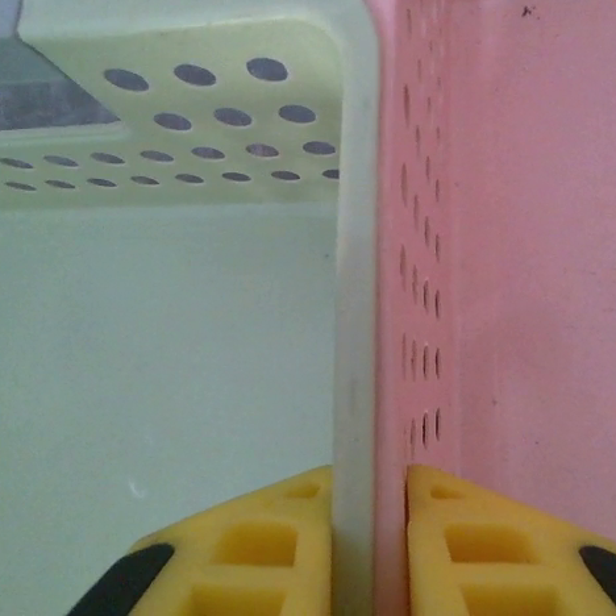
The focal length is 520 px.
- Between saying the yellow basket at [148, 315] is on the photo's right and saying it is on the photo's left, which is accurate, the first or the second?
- the second
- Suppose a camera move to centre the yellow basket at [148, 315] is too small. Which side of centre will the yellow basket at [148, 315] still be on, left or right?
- left
